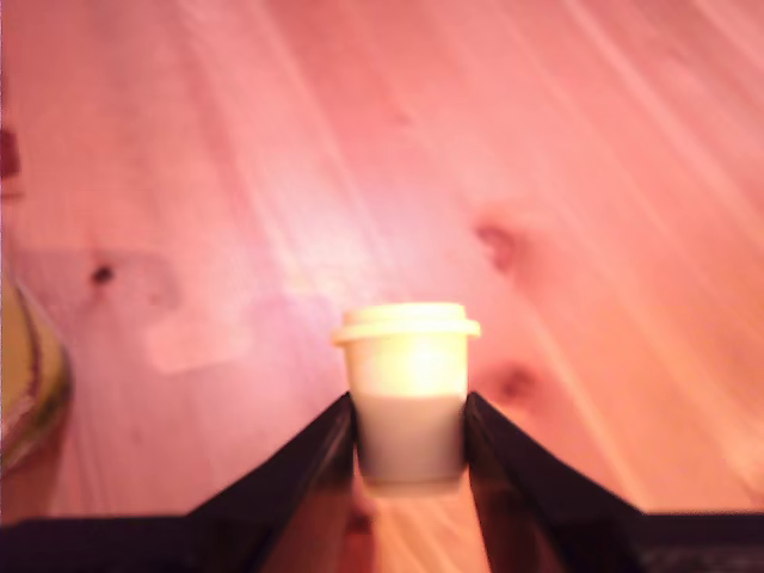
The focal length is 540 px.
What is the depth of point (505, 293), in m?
0.245
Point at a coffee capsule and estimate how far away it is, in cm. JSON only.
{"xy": [410, 395], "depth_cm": 11.3}
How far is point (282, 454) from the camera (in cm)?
9.7
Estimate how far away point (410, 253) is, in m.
0.250
